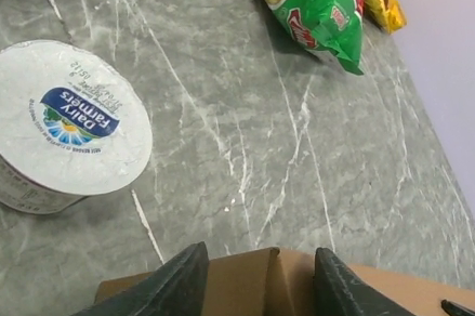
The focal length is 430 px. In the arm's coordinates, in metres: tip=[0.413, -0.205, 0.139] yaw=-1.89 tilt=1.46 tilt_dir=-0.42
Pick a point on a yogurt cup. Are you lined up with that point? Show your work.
Yogurt cup: pixel (64, 136)
Going straight down, the gripper lands at: (258, 255)
Gap right in the picture ≈ -0.060 m
Gap up in the picture ≈ 0.055 m
Picture right, in the arm's axes = (cos(yaw), sin(yaw)) = (cos(-1.89), sin(-1.89)) = (-0.314, -0.949)
Picture up, in the arm's axes = (-sin(yaw), cos(yaw)) = (0.949, -0.314)
Move = gap right * picture right + gap up * picture up = -0.060 * (-0.314, -0.949) + 0.055 * (0.949, -0.314) = (0.071, 0.040) m
Target = tip + move = (0.413, -0.205) + (0.071, 0.040) = (0.484, -0.165) m
Length of the move = sqrt(0.071^2 + 0.040^2) = 0.081 m
Lined up (within 0.02 m)? 0.081 >= 0.02, so no
